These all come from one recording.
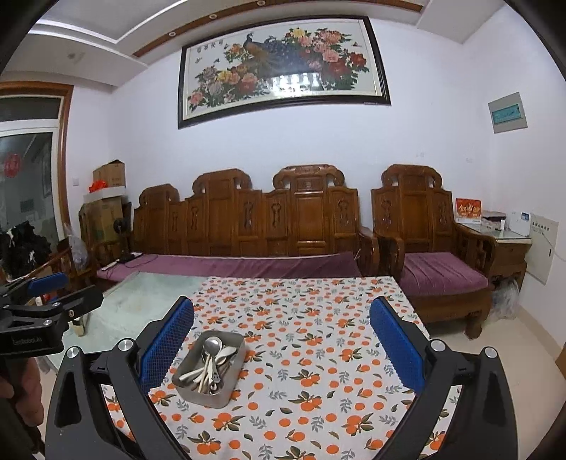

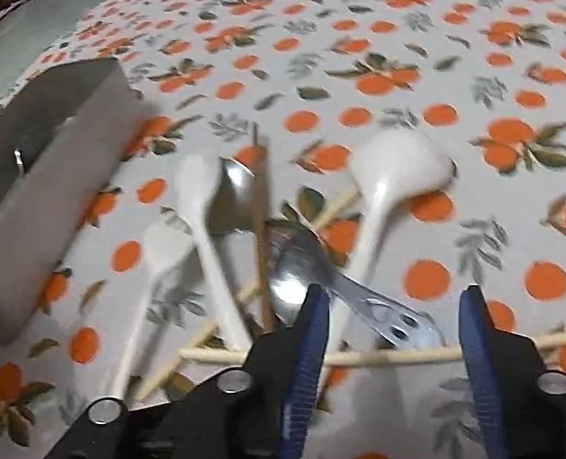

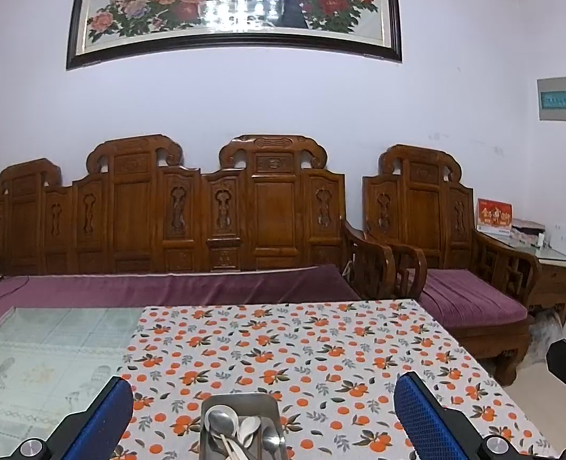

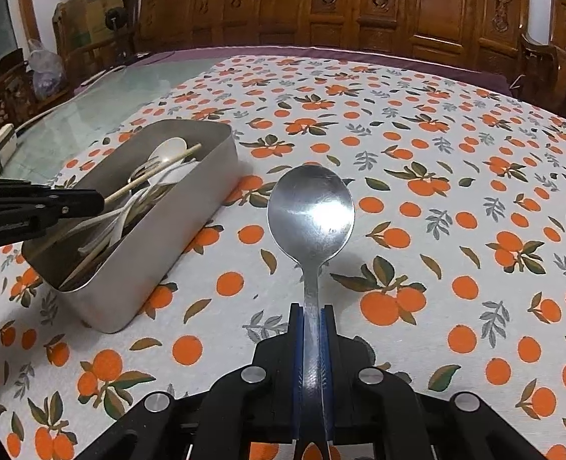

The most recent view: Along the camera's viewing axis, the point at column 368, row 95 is 1.4 ft out.
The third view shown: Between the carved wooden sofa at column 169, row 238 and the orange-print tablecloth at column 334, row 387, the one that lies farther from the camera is the carved wooden sofa.
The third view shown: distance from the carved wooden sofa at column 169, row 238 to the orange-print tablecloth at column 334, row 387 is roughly 3.9 ft
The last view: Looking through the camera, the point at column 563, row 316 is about 0.5 ft away.
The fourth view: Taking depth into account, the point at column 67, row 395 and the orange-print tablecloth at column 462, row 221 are 1.1 ft apart.
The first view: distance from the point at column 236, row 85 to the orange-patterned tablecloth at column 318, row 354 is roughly 6.3 ft
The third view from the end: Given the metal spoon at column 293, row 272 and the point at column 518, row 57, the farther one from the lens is the point at column 518, row 57.
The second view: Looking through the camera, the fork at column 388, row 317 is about 0.6 ft away.
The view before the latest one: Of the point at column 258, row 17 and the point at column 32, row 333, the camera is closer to the point at column 32, row 333.
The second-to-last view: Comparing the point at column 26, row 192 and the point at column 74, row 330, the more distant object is the point at column 26, row 192.
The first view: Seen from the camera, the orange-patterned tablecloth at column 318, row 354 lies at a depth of 1.6 ft.
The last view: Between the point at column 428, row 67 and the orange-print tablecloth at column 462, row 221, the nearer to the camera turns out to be the orange-print tablecloth at column 462, row 221.
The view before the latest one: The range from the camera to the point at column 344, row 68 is 5.1 ft.
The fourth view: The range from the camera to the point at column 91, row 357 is 0.6 ft.
